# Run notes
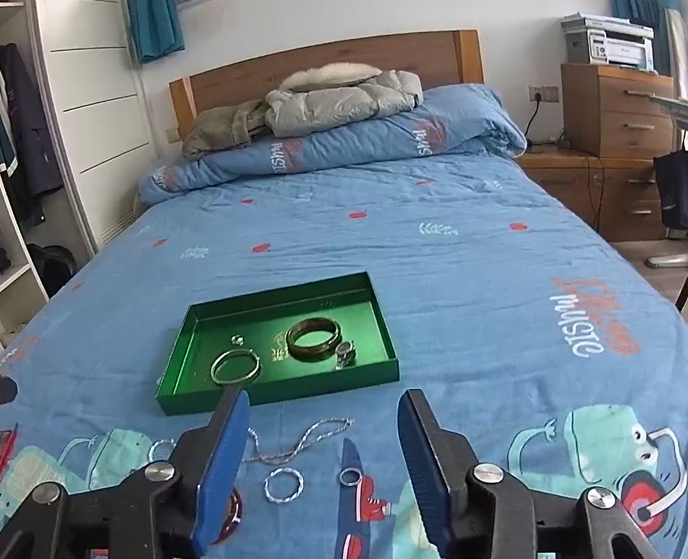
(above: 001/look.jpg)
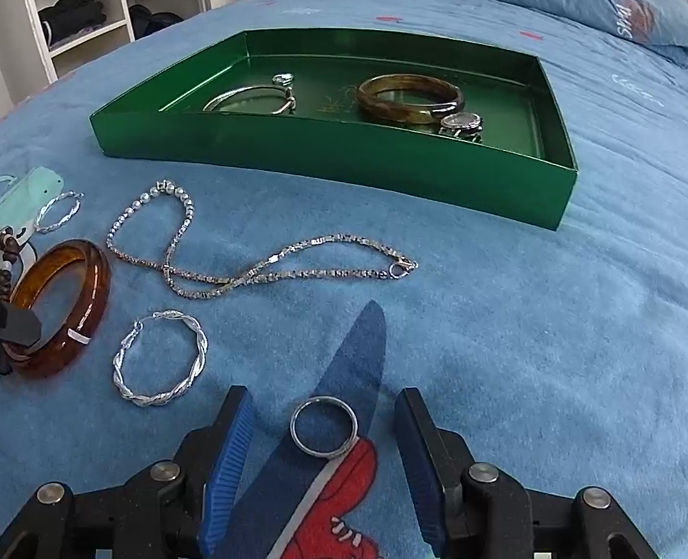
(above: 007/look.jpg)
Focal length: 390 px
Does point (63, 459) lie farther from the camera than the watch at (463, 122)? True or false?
false

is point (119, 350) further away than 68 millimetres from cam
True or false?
true

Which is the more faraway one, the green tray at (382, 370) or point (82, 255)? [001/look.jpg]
Point (82, 255), by depth.

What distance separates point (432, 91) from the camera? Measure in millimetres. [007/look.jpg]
It's 269 millimetres away.

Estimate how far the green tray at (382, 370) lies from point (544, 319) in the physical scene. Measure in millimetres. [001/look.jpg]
That's roughly 253 millimetres.

